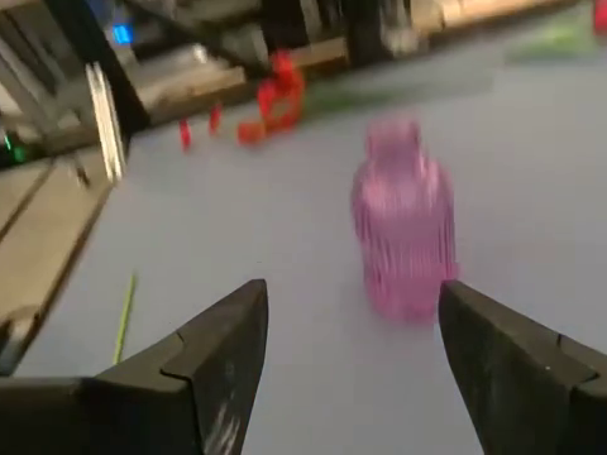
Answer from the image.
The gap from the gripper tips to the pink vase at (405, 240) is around 4.8 in.
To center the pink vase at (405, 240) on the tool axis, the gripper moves 1.5 in right and 1.2 in down.
